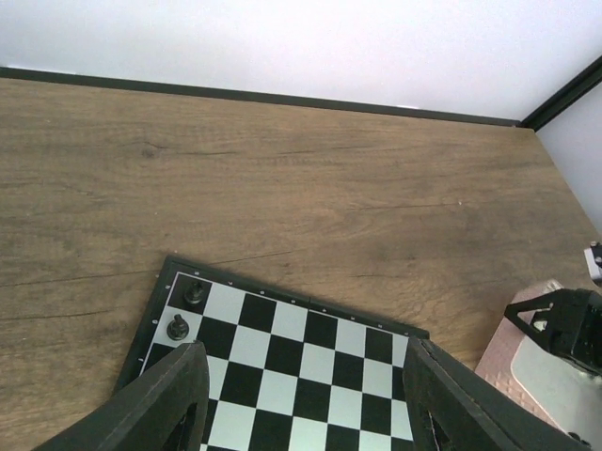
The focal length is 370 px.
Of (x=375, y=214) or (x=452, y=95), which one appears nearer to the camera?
(x=375, y=214)

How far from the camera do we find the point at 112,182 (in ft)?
1.207

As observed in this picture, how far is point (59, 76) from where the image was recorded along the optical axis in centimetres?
41.7

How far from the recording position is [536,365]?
45.2 centimetres

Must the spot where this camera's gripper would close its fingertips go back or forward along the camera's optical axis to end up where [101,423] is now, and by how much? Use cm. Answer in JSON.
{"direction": "back", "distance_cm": 3.9}

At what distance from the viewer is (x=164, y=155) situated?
1.325 feet

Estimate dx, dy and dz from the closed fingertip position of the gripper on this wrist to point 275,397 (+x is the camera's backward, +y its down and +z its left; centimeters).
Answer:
(-21.6, 10.9, 2.6)

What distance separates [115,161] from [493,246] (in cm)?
50.2

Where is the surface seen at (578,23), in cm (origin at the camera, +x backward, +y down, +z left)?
(-57.6, -32.5, -43.2)

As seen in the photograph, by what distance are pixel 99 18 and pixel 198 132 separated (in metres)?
0.150

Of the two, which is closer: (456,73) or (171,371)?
(171,371)

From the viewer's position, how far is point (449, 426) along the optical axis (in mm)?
68

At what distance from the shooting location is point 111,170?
37.3cm

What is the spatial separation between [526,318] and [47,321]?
48.6 centimetres

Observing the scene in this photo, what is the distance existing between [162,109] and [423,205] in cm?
36.3

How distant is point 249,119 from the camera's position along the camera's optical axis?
1.562 ft

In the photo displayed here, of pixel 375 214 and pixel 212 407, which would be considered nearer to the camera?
pixel 212 407

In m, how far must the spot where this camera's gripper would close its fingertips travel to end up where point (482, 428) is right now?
0.048

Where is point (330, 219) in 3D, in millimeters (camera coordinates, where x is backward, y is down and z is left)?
(-446, -11, -31)

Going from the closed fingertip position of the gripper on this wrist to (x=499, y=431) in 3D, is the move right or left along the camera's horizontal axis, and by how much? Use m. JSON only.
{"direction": "right", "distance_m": 0.028}

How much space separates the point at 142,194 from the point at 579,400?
1.861 ft

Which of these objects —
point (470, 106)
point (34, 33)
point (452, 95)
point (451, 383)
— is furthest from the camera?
point (470, 106)

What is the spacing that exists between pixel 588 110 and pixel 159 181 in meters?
0.791

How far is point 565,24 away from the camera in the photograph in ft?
1.872

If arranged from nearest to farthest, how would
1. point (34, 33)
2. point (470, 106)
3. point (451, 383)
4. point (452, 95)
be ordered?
point (451, 383)
point (34, 33)
point (452, 95)
point (470, 106)

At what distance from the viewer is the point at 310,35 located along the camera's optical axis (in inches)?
18.49

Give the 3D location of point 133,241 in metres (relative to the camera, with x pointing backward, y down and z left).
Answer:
(-0.347, 0.013, 0.162)
